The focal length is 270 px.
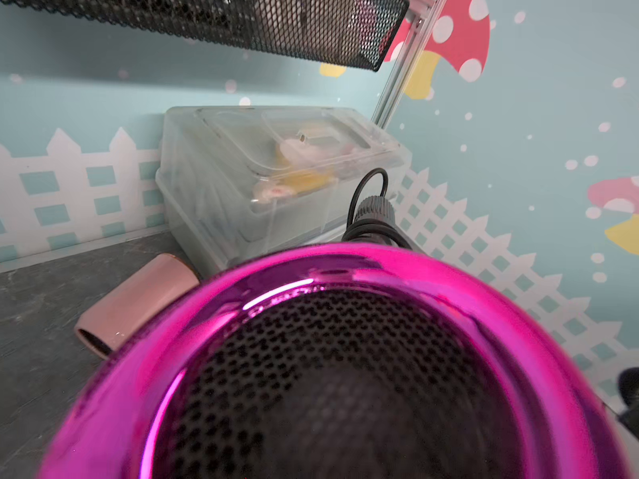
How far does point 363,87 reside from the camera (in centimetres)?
62.2

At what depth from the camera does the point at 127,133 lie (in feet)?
1.274

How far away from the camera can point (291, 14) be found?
24.3cm

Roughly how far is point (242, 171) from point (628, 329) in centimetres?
73.6

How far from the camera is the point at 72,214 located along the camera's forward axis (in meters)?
0.413

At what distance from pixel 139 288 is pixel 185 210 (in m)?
0.103

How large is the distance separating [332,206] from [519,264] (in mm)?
477

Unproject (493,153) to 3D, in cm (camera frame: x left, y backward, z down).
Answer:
(-38.7, -55.9, -17.9)

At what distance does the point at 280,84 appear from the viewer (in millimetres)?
484

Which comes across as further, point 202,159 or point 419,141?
point 419,141

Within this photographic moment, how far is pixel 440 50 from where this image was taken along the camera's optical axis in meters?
0.583

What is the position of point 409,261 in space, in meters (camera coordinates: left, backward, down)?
(-0.025, -0.073, 0.006)

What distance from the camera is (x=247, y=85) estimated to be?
1.475ft

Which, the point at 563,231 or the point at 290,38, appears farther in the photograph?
the point at 563,231

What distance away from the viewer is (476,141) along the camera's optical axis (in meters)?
0.578

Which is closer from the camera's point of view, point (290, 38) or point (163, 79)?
point (290, 38)

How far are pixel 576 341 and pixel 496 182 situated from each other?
0.362 metres

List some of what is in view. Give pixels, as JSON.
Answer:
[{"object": "hair dryer", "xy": [367, 270]}]
